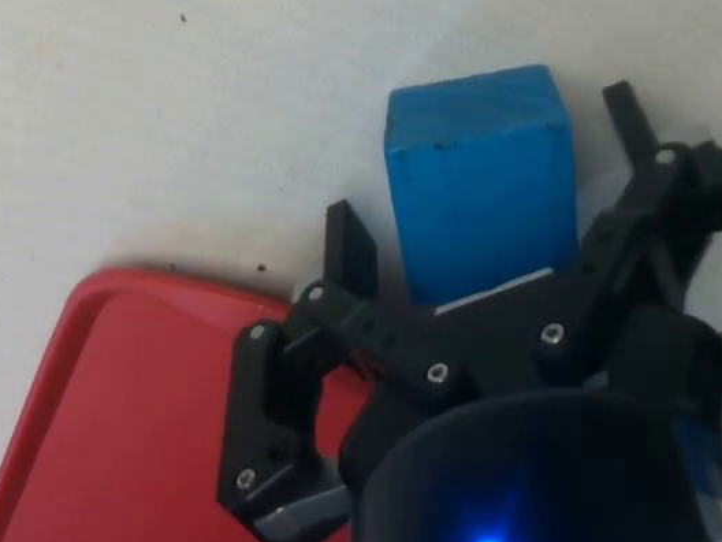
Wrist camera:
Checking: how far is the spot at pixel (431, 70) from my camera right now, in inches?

10.0 inches

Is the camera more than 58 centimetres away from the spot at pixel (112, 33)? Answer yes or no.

No

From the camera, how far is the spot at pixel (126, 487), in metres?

0.348 metres

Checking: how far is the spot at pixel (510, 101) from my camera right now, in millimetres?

226 millimetres

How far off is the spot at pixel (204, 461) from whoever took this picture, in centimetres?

33.9 centimetres

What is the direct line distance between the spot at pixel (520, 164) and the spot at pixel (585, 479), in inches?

4.6 inches

